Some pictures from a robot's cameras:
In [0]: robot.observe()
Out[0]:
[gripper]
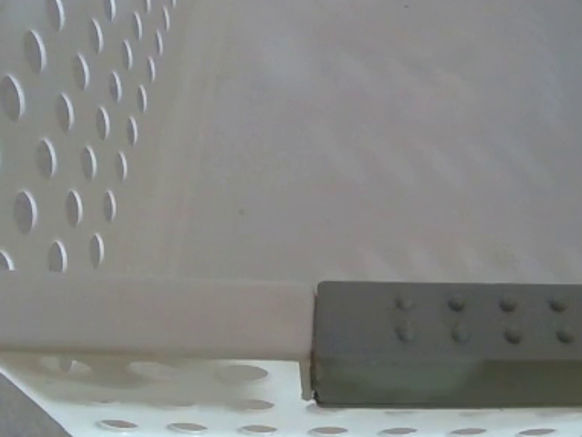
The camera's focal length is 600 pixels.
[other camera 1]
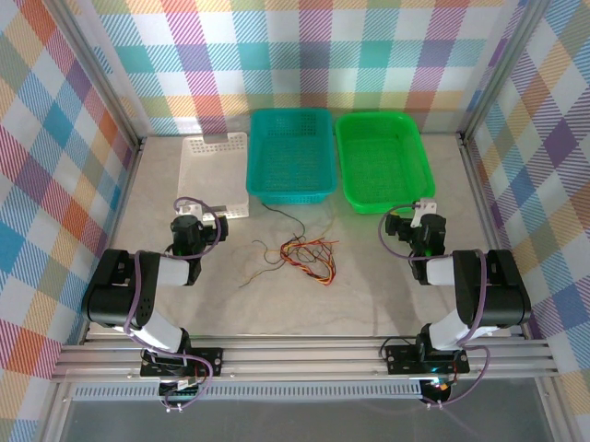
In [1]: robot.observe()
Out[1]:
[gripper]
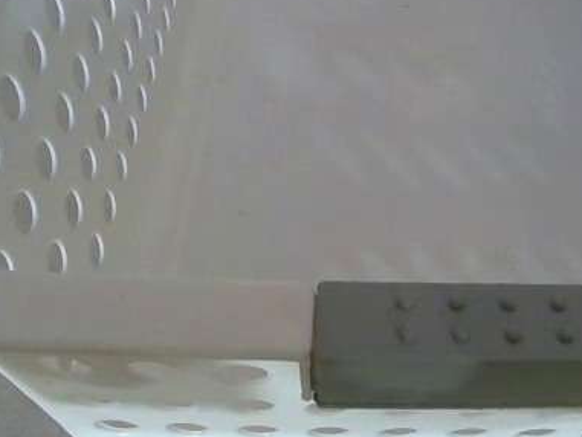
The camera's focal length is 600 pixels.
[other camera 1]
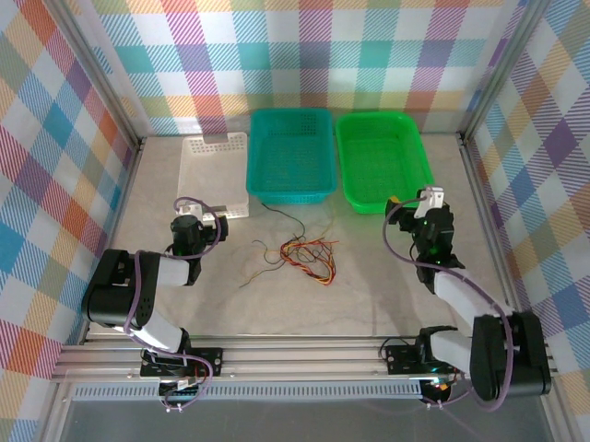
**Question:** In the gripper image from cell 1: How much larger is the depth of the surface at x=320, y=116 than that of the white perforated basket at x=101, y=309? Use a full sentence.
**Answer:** Subtracting the depth of the white perforated basket at x=101, y=309 from that of the surface at x=320, y=116 gives 14.2 centimeters.

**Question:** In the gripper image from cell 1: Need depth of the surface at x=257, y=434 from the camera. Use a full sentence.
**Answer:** In camera coordinates, the surface at x=257, y=434 has a depth of 12.1 centimeters.

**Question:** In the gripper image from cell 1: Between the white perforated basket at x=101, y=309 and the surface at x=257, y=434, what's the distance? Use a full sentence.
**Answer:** The 3D distance between the white perforated basket at x=101, y=309 and the surface at x=257, y=434 comes to 6.0 centimeters.

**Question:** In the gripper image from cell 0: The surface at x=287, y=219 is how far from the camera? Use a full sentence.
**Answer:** From the lens, the surface at x=287, y=219 is about 18.5 centimeters away.

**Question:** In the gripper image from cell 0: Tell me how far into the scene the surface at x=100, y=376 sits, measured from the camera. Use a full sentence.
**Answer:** In camera coordinates, the surface at x=100, y=376 has a depth of 9.5 centimeters.

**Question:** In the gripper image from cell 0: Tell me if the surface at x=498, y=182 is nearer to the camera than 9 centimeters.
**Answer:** No

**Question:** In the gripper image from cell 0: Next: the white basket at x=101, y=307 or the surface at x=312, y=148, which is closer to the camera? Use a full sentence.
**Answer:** Of the white basket at x=101, y=307 and the surface at x=312, y=148, the lower depth value goes to the white basket at x=101, y=307.

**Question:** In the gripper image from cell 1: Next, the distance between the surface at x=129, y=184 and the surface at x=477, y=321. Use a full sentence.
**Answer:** Measured point to point, the surface at x=129, y=184 and the surface at x=477, y=321 are 13.2 centimeters apart.

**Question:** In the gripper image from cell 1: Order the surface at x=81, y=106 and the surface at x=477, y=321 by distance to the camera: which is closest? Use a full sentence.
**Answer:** Of the surface at x=81, y=106 and the surface at x=477, y=321, the shallower in depth is the surface at x=477, y=321.

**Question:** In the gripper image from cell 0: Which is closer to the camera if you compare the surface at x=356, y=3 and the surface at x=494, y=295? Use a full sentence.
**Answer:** Comparing the surface at x=356, y=3 with the surface at x=494, y=295, the nearer to the camera is the surface at x=494, y=295.

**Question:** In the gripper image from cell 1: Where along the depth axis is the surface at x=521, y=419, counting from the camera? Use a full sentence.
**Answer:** The camera is separated from the surface at x=521, y=419 by 10.9 centimeters.

